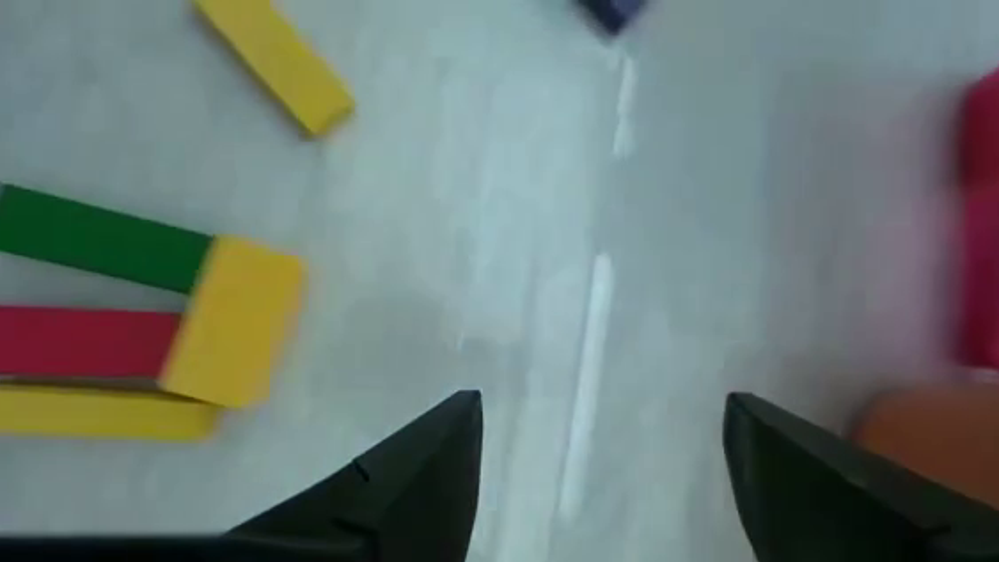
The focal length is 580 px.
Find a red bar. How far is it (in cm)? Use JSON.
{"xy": [47, 343], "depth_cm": 21.0}
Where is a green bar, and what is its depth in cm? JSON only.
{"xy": [50, 229], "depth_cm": 21.0}
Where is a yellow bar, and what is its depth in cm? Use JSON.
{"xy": [295, 73], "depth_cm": 23.1}
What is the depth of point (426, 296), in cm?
25.6
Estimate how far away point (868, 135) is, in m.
0.313
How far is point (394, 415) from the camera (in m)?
0.252
